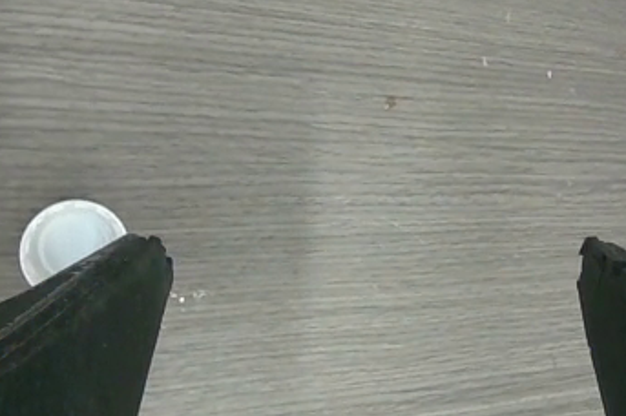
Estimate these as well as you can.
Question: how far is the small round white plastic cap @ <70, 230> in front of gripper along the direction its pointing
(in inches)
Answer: ~1.6 inches.

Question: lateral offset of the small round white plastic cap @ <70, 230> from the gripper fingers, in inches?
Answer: Left by 3.6 inches.

